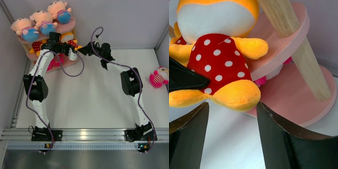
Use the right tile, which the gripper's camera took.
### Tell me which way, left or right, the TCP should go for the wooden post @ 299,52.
right

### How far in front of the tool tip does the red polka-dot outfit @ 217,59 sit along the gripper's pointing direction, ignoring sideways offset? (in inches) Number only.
1.7

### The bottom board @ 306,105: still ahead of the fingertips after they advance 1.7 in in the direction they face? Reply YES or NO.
YES

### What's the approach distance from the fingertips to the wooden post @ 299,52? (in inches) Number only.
3.1

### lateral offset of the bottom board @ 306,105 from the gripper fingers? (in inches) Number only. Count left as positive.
-5.8

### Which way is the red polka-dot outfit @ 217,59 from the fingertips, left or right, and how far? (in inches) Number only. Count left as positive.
0.7

